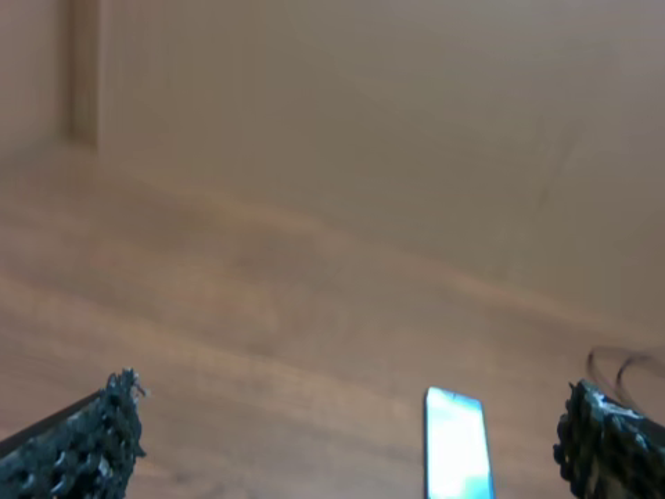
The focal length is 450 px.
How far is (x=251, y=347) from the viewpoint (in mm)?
563

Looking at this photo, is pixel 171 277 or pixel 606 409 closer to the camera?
pixel 606 409

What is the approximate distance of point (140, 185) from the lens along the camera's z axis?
80.1 centimetres

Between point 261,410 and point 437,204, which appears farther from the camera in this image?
point 437,204

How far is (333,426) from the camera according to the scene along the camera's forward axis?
49.9cm

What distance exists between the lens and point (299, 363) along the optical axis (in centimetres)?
56.2

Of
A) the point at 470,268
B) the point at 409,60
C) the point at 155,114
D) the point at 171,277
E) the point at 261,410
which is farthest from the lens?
the point at 470,268

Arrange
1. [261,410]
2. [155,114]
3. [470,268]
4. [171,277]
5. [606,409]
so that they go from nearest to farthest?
[606,409], [261,410], [171,277], [155,114], [470,268]

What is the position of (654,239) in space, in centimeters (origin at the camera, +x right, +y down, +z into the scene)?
(59.0, -1.9, 78.8)

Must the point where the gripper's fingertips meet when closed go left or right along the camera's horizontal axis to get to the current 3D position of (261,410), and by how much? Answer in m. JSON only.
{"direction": "left", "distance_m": 0.081}

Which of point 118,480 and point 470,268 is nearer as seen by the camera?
point 118,480

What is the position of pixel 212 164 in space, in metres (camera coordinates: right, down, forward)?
(-0.221, -0.158, 0.848)

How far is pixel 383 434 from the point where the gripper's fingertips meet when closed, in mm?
450

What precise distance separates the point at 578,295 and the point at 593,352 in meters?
0.16

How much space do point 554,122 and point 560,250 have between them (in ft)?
0.80

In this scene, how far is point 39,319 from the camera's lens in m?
0.52

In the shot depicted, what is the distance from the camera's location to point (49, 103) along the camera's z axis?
811 millimetres

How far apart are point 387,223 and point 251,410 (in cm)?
46.9

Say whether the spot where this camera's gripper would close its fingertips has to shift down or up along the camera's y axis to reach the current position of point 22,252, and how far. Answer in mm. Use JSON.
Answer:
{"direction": "up", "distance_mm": 29}

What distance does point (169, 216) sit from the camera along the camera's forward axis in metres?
0.74

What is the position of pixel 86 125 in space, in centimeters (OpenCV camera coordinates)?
(-45.2, -22.8, 84.8)

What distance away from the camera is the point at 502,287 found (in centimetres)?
84.3

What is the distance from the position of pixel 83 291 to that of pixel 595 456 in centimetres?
60.2

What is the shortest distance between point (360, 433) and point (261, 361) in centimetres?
14.6

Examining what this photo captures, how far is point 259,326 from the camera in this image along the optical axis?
596 millimetres

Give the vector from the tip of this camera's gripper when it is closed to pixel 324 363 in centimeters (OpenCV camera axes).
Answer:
(-1.3, 11.1, 47.7)

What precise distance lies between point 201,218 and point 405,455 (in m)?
0.49
